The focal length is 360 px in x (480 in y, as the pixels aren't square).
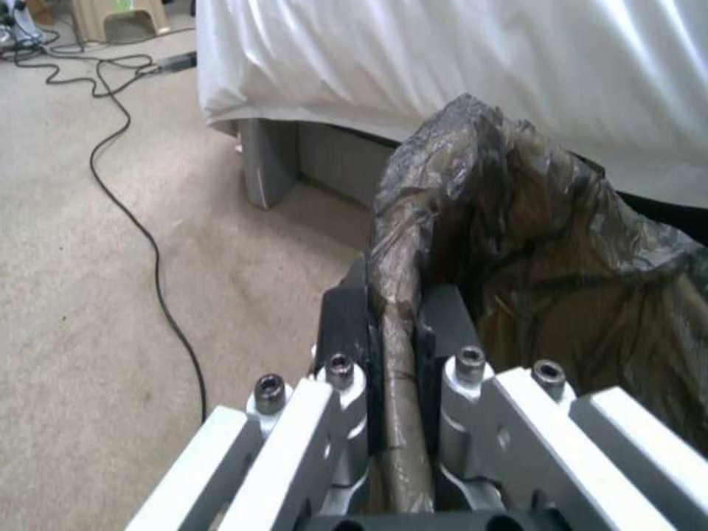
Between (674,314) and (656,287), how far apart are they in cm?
1.3

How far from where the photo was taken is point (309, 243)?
2.551 feet

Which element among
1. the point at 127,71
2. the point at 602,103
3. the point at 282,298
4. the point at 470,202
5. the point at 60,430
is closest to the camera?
the point at 470,202

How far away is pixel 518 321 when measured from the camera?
0.18 m

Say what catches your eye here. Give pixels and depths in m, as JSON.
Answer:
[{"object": "bin", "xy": [552, 244], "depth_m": 0.168}]

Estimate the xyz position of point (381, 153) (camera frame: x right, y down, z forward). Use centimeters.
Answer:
(6.1, -18.3, 76.2)

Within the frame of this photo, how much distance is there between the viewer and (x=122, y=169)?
93.1 centimetres

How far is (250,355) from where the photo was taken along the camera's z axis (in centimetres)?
59.7

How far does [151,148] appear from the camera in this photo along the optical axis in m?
1.00

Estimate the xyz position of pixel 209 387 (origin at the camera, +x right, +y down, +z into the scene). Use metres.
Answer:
(-0.223, 0.140, 0.557)

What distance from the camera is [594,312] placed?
173 mm

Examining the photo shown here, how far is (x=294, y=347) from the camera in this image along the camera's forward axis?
613 millimetres

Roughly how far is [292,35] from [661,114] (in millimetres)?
484

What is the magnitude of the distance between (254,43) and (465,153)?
0.55 meters

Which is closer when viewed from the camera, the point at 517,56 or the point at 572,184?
the point at 572,184

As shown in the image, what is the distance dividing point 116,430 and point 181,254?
1.005ft

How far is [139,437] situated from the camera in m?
0.50

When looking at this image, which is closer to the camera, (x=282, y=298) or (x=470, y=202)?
(x=470, y=202)
